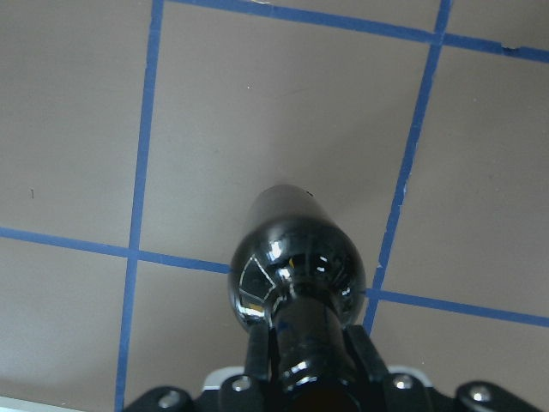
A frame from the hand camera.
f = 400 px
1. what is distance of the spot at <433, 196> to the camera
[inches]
Its depth is about 14 in.
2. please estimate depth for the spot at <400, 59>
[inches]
Maybe 13 in.
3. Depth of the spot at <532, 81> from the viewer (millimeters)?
The spot at <532, 81> sits about 341 mm away.
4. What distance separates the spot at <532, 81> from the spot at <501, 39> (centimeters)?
I'd say 5 cm.
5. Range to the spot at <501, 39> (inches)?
Its depth is about 13 in.
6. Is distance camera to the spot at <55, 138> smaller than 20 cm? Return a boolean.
false
